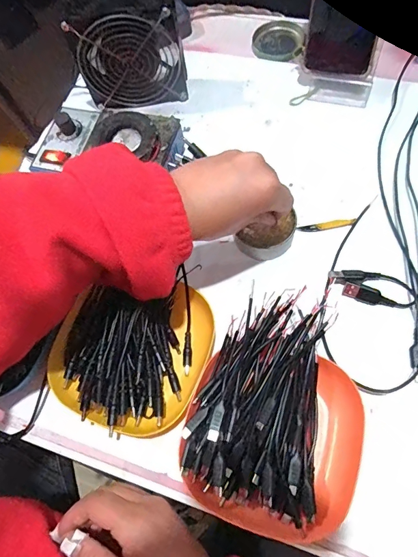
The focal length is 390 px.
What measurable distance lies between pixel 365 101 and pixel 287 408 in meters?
0.36

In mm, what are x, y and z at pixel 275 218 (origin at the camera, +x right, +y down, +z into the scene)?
(60, -54, 351)

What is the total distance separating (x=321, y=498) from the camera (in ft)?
1.01

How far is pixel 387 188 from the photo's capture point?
1.359ft

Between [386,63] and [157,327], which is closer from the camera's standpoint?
[157,327]

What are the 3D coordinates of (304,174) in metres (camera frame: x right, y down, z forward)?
(0.107, -0.117, 0.440)

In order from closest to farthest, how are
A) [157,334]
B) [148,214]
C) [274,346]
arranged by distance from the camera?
[148,214], [274,346], [157,334]

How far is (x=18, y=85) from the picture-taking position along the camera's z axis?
80.8 cm

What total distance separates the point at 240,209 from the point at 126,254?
92 millimetres

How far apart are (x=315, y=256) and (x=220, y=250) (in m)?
0.10

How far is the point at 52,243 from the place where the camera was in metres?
0.24

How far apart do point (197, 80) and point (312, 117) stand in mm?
157

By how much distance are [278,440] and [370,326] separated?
139 millimetres

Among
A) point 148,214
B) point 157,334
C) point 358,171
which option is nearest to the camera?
point 148,214

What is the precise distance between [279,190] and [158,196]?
0.10 meters

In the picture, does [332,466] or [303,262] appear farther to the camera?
[303,262]

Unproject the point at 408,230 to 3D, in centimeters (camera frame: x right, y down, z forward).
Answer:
(20.0, -4.8, 39.1)

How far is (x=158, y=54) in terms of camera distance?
44.6 cm

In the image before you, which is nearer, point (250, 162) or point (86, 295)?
point (250, 162)

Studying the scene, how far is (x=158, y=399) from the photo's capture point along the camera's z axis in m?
0.34

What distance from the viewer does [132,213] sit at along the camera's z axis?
0.26m

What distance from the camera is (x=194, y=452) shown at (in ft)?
1.02

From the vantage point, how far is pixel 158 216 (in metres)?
0.27
